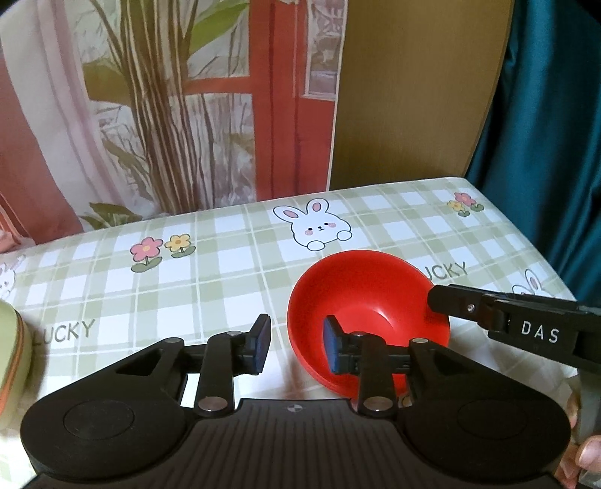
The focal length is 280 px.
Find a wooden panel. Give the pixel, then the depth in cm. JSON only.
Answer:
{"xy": [406, 93], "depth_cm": 38.4}

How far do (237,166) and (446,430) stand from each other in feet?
1.228

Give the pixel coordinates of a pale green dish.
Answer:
(11, 357)

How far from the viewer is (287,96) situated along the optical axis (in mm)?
307

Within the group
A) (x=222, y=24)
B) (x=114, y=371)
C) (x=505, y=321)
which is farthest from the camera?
(x=222, y=24)

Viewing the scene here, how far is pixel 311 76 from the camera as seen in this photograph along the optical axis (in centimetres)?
29.4

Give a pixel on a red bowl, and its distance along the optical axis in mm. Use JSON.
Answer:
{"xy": [368, 301], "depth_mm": 229}

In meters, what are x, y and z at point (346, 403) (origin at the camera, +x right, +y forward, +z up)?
(0.012, 0.061, -0.037)

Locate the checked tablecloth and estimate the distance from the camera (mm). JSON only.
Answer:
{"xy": [188, 293], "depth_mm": 265}

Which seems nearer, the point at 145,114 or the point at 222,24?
the point at 222,24

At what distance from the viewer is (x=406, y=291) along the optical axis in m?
0.214

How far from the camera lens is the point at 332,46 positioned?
0.267 metres

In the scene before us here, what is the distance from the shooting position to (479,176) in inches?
19.01

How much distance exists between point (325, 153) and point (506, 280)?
0.306 meters

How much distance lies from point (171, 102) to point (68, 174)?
0.179 metres

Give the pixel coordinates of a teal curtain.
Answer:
[545,131]

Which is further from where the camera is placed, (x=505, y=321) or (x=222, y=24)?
(x=222, y=24)

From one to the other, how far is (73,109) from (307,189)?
1.153 ft

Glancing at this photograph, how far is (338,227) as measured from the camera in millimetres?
342

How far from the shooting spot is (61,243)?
0.306 m

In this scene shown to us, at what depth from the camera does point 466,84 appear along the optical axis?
350 mm

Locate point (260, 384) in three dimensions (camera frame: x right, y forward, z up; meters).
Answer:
(-0.028, 0.211, -0.106)
